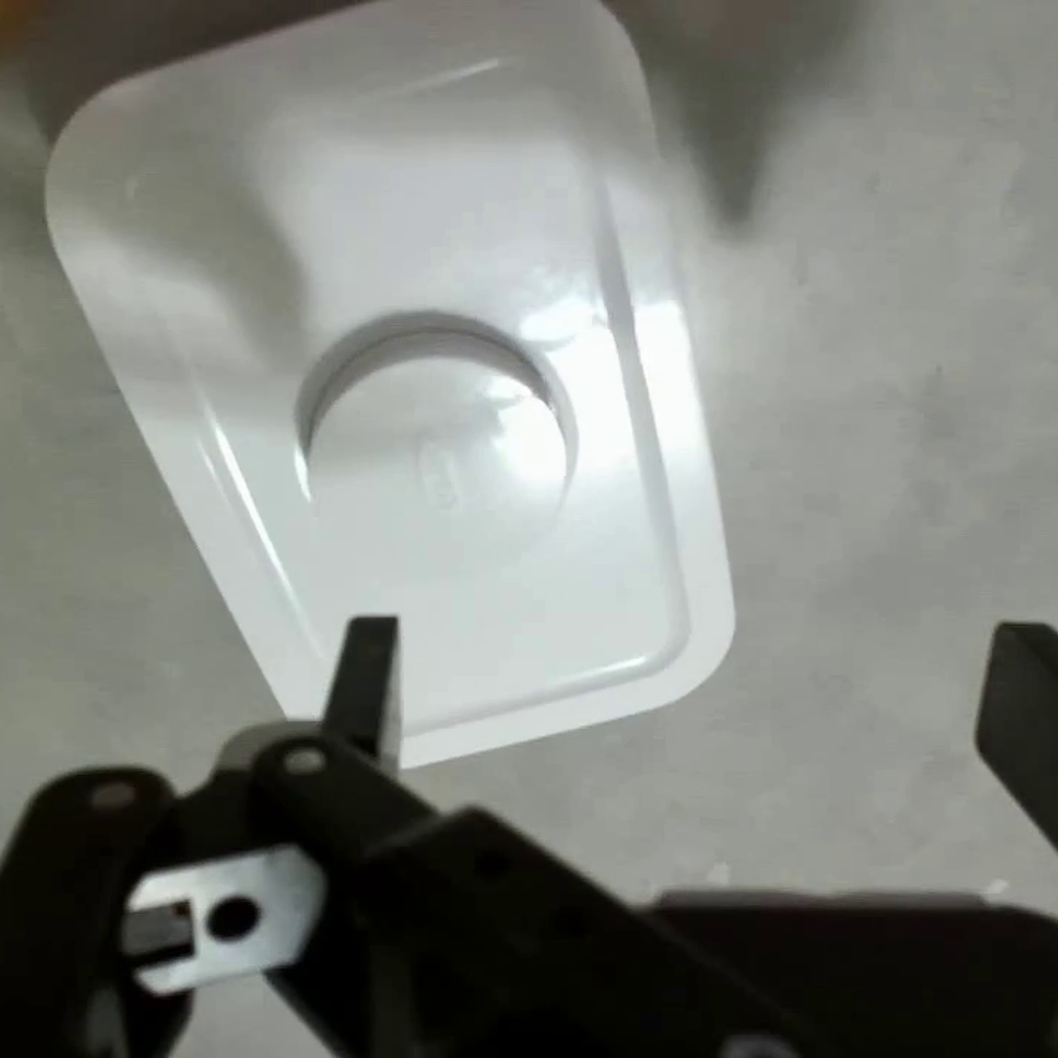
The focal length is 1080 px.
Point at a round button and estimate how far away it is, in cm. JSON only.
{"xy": [435, 435], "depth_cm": 20.2}
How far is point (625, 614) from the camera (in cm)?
23.7
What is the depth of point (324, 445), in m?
0.203
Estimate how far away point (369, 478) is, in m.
0.207
